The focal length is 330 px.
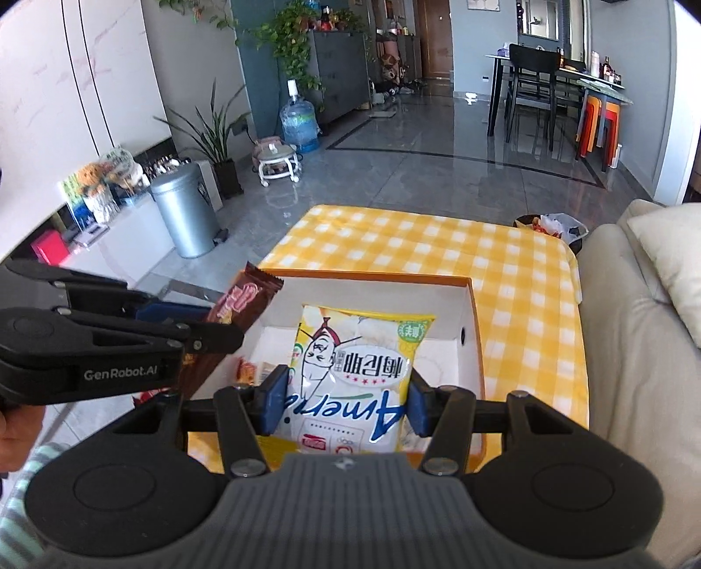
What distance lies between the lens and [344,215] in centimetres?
72.5

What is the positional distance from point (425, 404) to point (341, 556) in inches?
2.71

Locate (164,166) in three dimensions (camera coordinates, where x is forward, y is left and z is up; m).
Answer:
(1.447, 0.963, 0.685)

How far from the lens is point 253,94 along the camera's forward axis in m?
2.06

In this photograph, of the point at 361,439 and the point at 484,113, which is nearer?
the point at 361,439

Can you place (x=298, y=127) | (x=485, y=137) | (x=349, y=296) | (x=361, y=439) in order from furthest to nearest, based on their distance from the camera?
1. (x=485, y=137)
2. (x=298, y=127)
3. (x=349, y=296)
4. (x=361, y=439)

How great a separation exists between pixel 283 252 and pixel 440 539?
63.6 cm

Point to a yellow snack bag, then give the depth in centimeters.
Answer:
(350, 372), 12.4 centimeters

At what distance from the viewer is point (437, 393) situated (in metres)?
0.10

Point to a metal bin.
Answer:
[186,210]

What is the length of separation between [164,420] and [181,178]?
1408mm

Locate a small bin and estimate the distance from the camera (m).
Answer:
[557,225], 0.866 m

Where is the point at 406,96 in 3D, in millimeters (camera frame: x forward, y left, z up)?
(3830, -823, 2710)

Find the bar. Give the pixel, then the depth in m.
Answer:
[238, 306], 0.206 m

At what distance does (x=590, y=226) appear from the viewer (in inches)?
54.46

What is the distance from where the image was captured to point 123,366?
4.04 inches

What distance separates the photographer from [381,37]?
12.369ft

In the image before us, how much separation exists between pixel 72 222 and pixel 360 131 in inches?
93.12

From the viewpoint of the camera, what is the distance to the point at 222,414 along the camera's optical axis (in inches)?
3.04

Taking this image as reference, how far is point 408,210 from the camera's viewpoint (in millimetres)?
1566

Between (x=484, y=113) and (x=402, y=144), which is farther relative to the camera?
(x=484, y=113)
